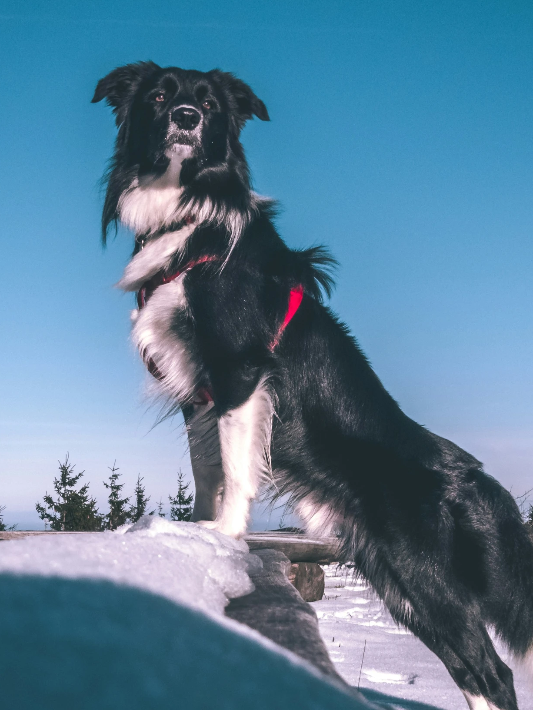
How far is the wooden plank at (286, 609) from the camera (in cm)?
140.5
